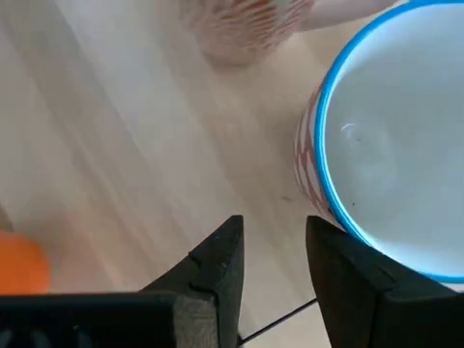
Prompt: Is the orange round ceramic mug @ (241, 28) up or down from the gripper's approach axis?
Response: up

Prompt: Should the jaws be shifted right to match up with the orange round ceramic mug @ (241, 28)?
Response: no

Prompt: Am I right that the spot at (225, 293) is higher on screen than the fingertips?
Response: no

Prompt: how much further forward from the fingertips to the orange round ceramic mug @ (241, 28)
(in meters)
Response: 0.056

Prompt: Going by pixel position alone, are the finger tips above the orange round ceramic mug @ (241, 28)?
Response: no

